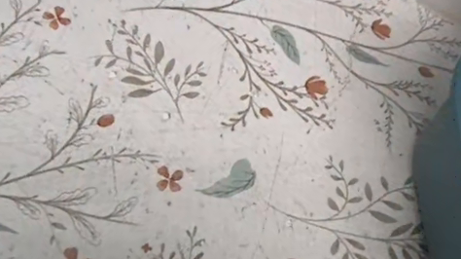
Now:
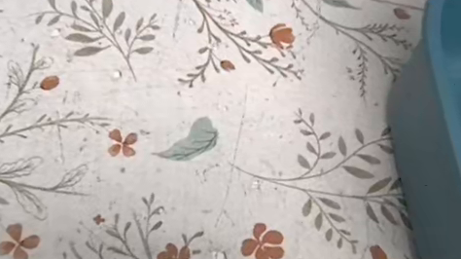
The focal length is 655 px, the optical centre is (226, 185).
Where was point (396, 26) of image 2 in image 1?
[420, 84]
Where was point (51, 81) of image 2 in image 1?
[107, 119]
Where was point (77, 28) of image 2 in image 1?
[131, 72]
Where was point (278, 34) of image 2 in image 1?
[313, 86]
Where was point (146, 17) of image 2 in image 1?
[194, 64]
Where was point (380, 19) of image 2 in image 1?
[406, 77]
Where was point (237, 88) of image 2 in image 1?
[274, 133]
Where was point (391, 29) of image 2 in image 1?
[416, 86]
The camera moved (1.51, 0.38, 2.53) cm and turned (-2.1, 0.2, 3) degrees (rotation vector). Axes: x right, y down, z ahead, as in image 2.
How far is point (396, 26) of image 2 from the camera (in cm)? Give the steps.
Match in image 1: (420, 84)
Lens distortion: small, but non-square pixels can throw off triangulation
Depth ≈ 30.8 cm
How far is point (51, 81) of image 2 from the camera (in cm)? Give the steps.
Match in image 1: (107, 119)
Lens distortion: small, but non-square pixels can throw off triangulation
Depth ≈ 26.7 cm
